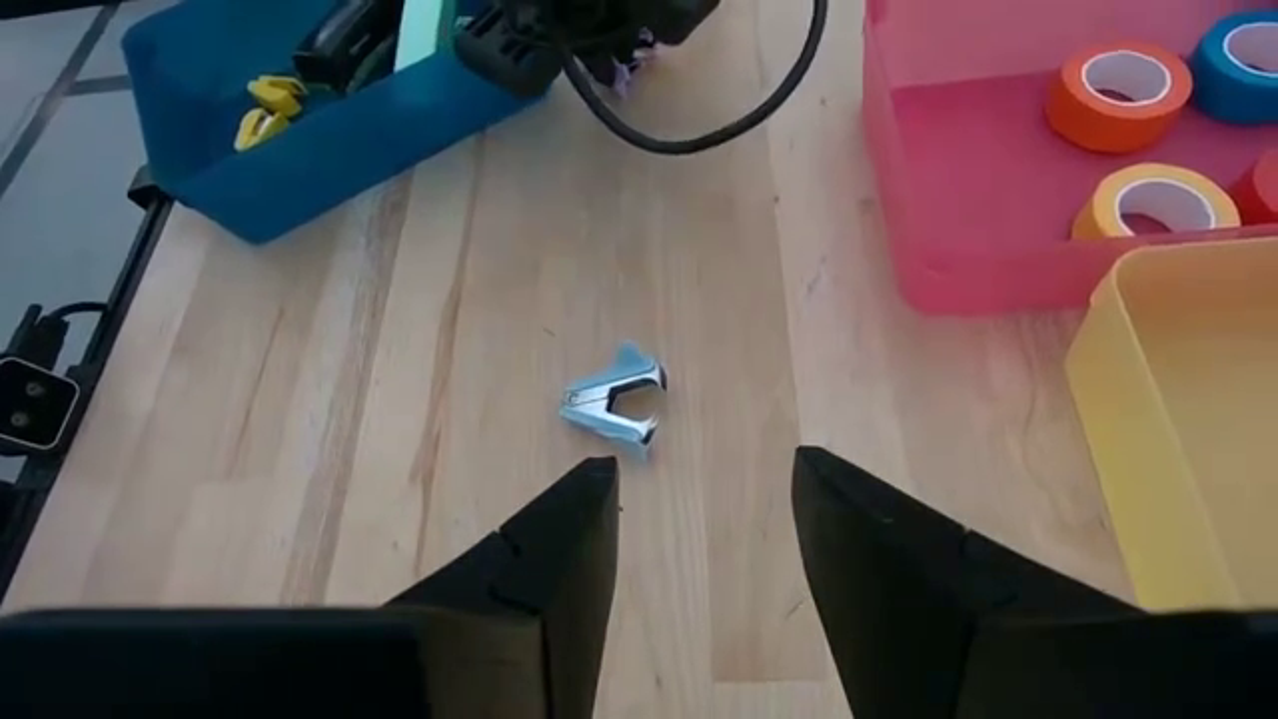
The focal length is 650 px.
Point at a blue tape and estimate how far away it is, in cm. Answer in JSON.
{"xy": [1235, 90], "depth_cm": 34.4}
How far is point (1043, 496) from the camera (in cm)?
28.5
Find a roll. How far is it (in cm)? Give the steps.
Location: (1125, 82)
Endpoints: (1063, 68), (1172, 123)
Span in the image = sqrt((1172 - 1063)^2 + (123 - 68)^2) = 122 px
Physical span: about 6.2 cm
Depth = focal length * physical span / span in the image = 650 * 6.2 / 122 = 33.0 cm
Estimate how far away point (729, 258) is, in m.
0.368
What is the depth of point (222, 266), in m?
0.426
